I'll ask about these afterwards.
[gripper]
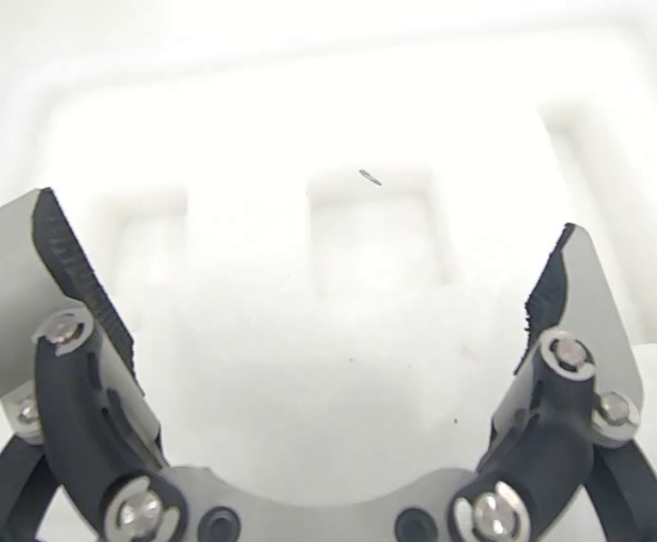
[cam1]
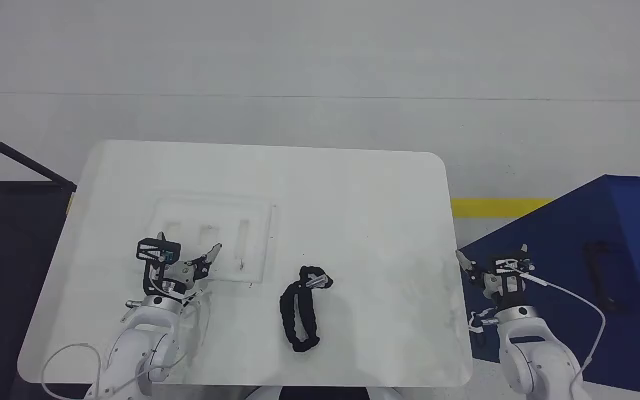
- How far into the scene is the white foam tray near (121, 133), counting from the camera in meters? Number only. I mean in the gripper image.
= 0.189
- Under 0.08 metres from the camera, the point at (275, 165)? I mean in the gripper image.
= No
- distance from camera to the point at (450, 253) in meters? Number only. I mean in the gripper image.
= 0.162
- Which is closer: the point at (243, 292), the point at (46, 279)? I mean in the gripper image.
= point at (46, 279)
